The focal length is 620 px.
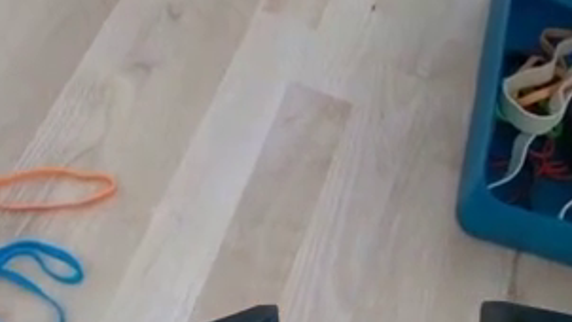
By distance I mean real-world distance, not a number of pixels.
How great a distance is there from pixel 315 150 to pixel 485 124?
0.377ft

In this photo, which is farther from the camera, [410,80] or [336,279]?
[410,80]

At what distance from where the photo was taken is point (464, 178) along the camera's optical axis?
40.2 cm

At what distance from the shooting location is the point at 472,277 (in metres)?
0.40

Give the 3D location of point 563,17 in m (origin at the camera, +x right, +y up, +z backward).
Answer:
(0.231, 0.118, -0.508)

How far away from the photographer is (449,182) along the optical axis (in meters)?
0.43

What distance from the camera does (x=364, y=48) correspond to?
0.47 meters

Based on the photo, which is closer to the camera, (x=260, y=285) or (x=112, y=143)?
(x=260, y=285)

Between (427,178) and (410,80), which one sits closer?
(427,178)

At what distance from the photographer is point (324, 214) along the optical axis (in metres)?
0.41

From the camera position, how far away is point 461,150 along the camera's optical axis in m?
0.44

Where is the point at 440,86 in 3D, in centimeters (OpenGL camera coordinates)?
(11.7, 5.6, -46.4)

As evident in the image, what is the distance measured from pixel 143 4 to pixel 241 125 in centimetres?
12.3

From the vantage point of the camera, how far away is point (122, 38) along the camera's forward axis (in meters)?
0.45

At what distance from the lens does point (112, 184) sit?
0.40 meters

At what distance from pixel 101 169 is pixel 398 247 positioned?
0.656 ft

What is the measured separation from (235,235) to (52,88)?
6.38 inches

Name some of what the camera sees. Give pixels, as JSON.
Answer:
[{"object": "orange band", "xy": [50, 188]}, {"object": "blue band", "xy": [12, 285]}]
